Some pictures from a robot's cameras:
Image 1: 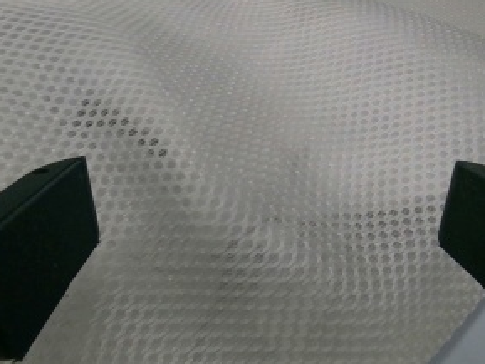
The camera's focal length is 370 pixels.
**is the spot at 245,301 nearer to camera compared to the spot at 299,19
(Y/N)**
Y

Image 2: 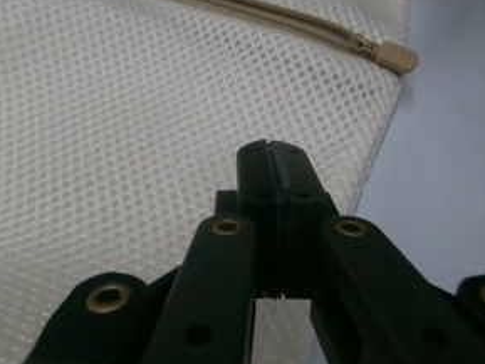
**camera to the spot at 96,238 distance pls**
Approximately 12.0 cm

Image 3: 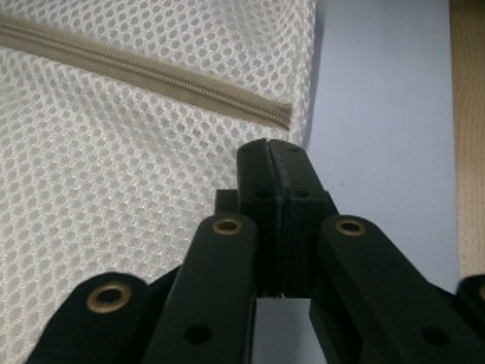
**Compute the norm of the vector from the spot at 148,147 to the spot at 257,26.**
Approximately 6.6 cm

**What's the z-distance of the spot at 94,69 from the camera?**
Approximately 13.6 cm

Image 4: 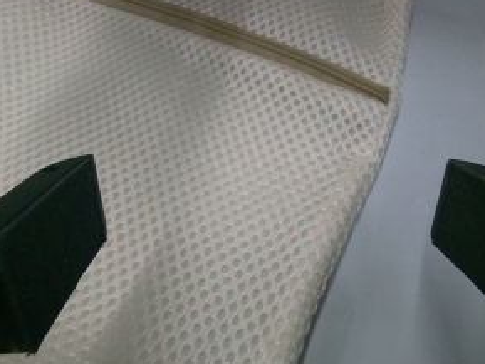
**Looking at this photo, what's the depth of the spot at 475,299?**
Approximately 12.0 cm

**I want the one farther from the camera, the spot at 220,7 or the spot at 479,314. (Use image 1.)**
The spot at 220,7

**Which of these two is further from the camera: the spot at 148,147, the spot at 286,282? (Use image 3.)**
The spot at 148,147

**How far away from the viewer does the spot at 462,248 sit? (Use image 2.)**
Approximately 12.4 cm

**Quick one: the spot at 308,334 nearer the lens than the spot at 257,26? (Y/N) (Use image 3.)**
Y

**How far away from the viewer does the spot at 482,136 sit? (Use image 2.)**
Approximately 14.8 cm

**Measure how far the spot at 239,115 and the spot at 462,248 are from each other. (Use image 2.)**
Approximately 9.4 cm

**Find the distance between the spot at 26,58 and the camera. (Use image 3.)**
Approximately 13.6 cm

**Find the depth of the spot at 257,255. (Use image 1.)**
Approximately 12.7 cm

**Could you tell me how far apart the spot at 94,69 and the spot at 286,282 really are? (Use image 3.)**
Approximately 10.7 cm

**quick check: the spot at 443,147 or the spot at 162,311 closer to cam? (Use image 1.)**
The spot at 162,311

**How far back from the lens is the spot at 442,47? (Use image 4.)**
Approximately 17.1 cm

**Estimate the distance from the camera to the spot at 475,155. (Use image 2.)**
Approximately 14.3 cm

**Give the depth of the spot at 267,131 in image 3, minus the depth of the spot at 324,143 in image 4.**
-2.0 cm

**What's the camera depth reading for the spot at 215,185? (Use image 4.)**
Approximately 13.3 cm

